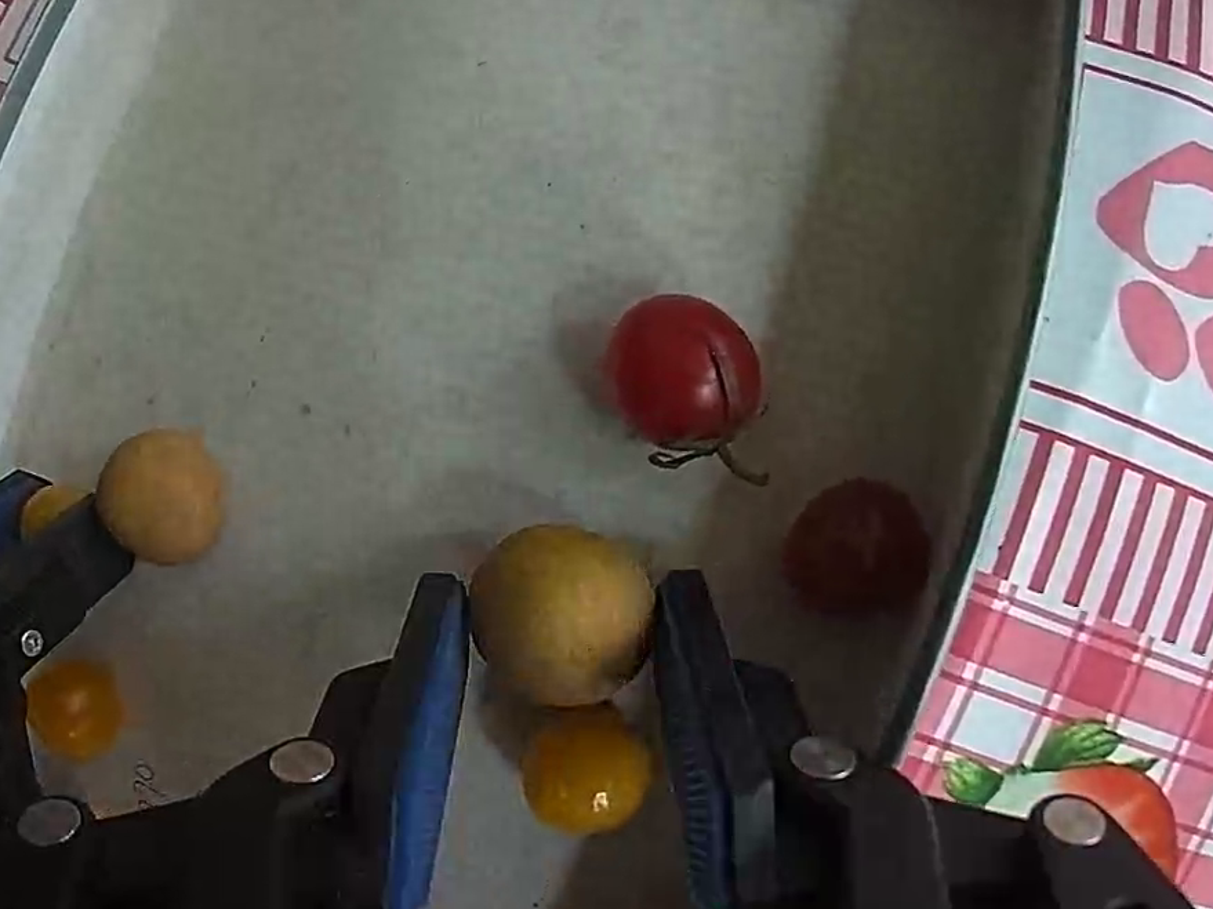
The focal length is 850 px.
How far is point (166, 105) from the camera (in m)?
0.186
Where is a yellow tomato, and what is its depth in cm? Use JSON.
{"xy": [588, 774], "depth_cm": 11.3}
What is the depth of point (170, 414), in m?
0.166
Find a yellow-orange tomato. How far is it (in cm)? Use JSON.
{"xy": [75, 712], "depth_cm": 14.4}
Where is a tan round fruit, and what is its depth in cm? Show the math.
Position in the image: (558, 600)
Edges: (543, 703), (573, 527)
Size in the image = √((573 - 543)² + (703 - 527)²) = 179 px
Real size ≈ 2.5 cm
Depth = focal length · real size / size in the image = 850 · 2.5 / 179 = 11.9 cm
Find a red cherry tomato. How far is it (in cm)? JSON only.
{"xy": [856, 551], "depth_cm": 10.9}
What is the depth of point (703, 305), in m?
0.120
